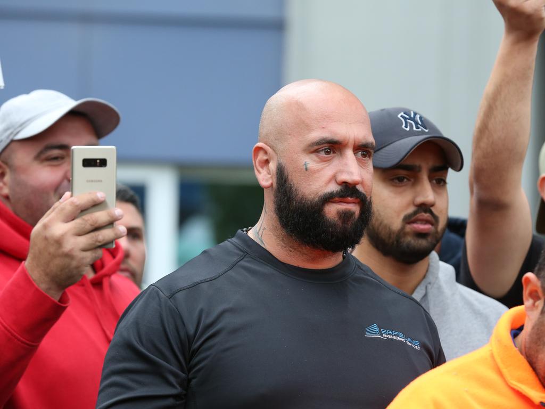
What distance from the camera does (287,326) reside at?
420 cm

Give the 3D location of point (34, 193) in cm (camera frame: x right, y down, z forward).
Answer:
(-80, -4, 552)

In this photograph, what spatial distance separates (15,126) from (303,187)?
1.53 meters

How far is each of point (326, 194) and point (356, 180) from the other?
9cm

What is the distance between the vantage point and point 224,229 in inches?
532

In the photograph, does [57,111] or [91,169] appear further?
[57,111]

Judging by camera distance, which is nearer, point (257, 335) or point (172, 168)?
point (257, 335)

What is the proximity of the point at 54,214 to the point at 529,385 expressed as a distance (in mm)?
1386

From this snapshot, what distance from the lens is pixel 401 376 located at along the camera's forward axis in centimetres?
429

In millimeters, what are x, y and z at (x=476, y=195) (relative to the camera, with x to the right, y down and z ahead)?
(740, -32, 5992)

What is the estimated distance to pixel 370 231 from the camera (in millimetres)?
6148

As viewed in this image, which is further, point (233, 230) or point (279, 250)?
point (233, 230)

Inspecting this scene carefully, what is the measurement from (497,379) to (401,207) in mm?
2319

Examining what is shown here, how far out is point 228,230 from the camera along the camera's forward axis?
1352 centimetres

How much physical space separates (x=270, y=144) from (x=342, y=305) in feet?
1.86

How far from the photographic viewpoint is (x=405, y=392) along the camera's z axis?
3809 mm

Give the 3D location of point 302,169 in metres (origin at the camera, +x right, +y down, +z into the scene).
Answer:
(0.08, -0.10, 4.52)

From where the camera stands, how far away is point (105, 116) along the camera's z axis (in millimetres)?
6168

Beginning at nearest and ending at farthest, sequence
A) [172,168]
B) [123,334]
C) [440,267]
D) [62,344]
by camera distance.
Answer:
[123,334] < [62,344] < [440,267] < [172,168]

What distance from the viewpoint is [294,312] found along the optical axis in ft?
14.0

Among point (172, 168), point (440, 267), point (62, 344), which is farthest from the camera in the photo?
point (172, 168)

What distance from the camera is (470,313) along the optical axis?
5.96m

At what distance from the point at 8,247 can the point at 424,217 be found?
5.27 ft
